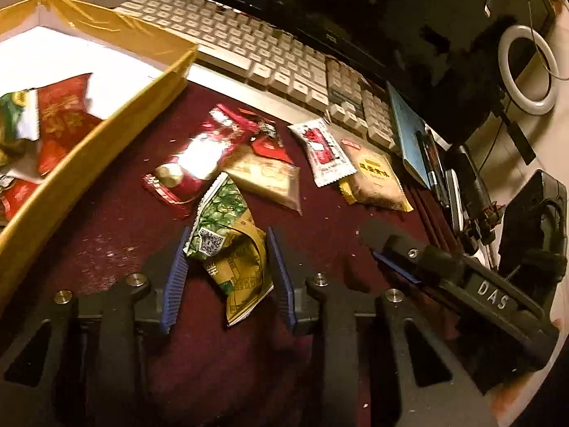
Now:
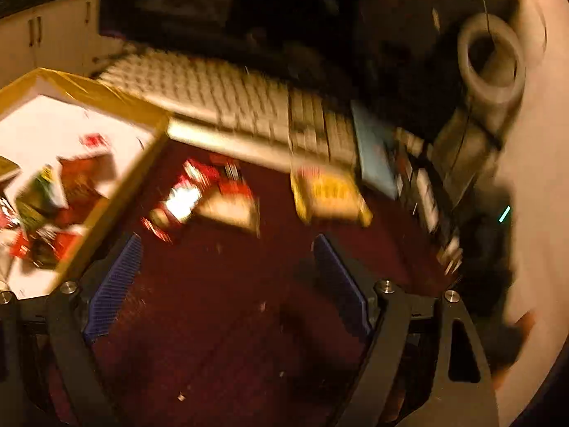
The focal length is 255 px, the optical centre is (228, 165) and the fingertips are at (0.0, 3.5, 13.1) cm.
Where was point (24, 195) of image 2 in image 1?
out of view
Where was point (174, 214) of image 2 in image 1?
[192, 171]
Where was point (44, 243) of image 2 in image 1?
out of view
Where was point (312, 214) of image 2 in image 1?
[357, 192]
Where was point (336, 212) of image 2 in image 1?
[382, 194]
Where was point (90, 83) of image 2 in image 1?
[99, 10]
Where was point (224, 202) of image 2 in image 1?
[257, 163]
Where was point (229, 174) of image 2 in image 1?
[265, 130]
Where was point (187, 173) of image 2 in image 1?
[215, 120]
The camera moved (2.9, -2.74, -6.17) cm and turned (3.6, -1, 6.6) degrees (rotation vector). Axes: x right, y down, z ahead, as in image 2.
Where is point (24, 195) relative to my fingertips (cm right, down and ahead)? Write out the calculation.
Match in image 1: out of view, so can't triangulate
Depth ≈ 15.5 cm
Right of the camera ≈ -16.4 cm
Down from the camera ≈ 2.4 cm
Offset = (right, down, depth) - fingertips = (-16.4, 2.4, 15.5) - (0.0, 3.5, 13.1) = (-16.4, -1.1, 2.4) cm
Is that point where the fingertips would close? no
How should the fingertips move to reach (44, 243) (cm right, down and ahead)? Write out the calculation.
Match in image 1: out of view, so can't triangulate
Depth ≈ 14.4 cm
Right of the camera ≈ -13.4 cm
Down from the camera ≈ 5.7 cm
Offset = (right, down, depth) - fingertips = (-13.4, 5.7, 14.4) - (0.0, 3.5, 13.1) = (-13.4, 2.2, 1.3) cm
Is that point where the fingertips would close? no
